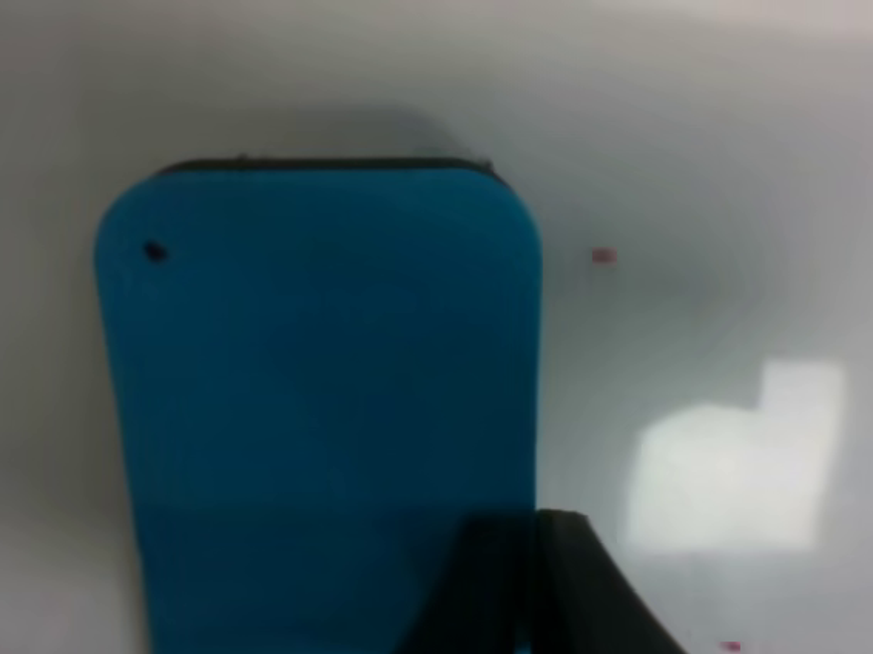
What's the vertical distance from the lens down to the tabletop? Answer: About 116 mm.
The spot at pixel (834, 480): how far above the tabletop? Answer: About 0 mm.
